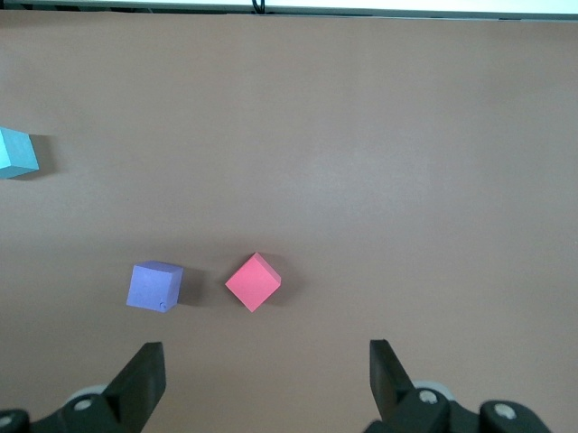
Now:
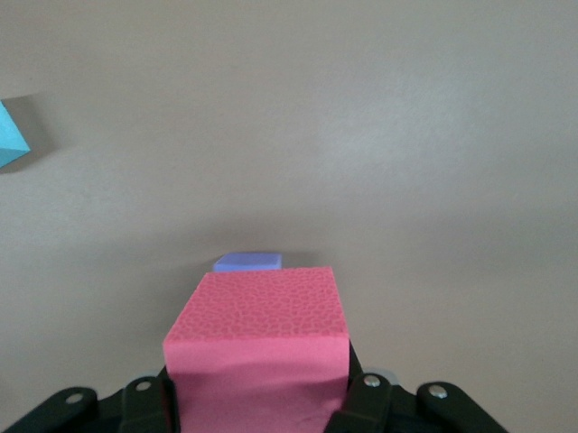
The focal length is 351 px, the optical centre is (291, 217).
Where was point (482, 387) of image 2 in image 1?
[299, 383]
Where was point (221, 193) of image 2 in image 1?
[154, 221]
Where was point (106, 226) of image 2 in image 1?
[75, 227]
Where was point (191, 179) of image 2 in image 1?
[137, 209]
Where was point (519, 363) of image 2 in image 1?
[325, 371]
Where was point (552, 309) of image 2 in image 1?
[351, 339]
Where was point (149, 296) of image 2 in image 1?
[93, 278]
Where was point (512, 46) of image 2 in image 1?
[349, 169]
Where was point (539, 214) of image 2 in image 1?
[352, 275]
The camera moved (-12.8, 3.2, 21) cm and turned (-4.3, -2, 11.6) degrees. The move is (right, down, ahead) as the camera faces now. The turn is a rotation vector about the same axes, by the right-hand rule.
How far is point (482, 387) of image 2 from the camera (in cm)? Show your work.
Same point in image 1: (299, 383)
Lens distortion: small
Corrected for the turn = (299, 383) rotated by (4.3, 2, -11.6) degrees = (340, 346)
Parallax in x = 340 - 482 = -142 px
Pixels from centre = 340 - 291 = 49 px
Depth = (focal length · move right - pixels from centre · move ahead) / parallax = (351 · (-12.8) - 49 · 21) / (-142) = (-4492.8 - 1029) / (-142) = -5521.8 / (-142) = 38.9 cm
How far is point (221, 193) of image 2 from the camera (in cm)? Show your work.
Same point in image 1: (154, 221)
Lens distortion: small
Corrected for the turn = (154, 221) rotated by (4.3, 2, -11.6) degrees = (169, 221)
Parallax in x = 169 - 221 = -52 px
Pixels from centre = 169 - 291 = -122 px
Depth = (focal length · move right - pixels from centre · move ahead) / parallax = (351 · (-12.8) - (-122) · 21) / (-52) = (-4492.8 - (-2562)) / (-52) = -1930.8 / (-52) = 37.1 cm
